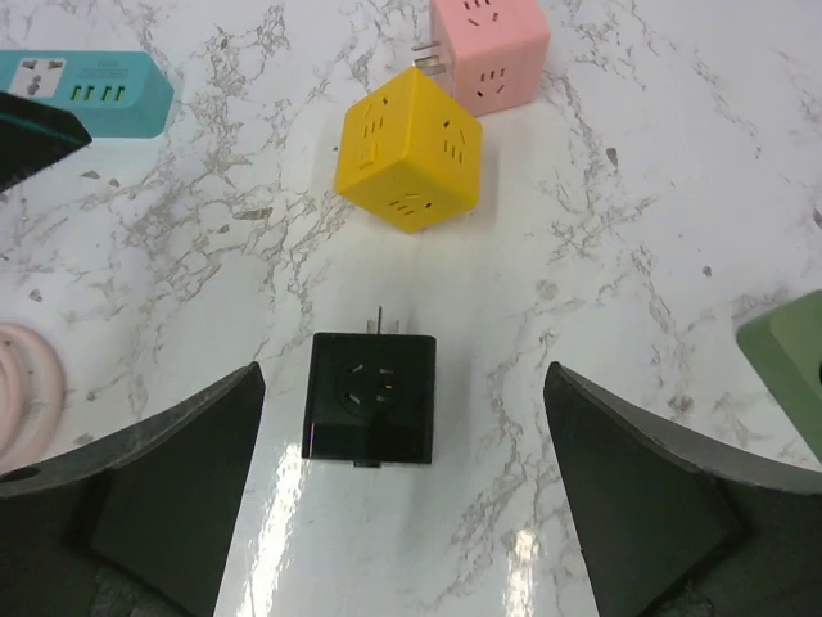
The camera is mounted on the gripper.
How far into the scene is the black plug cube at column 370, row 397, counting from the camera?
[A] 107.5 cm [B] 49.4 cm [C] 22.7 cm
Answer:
[C] 22.7 cm
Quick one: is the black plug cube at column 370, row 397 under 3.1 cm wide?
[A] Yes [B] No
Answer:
[B] No
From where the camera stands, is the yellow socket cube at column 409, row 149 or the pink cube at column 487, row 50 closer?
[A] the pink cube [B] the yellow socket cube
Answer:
[B] the yellow socket cube
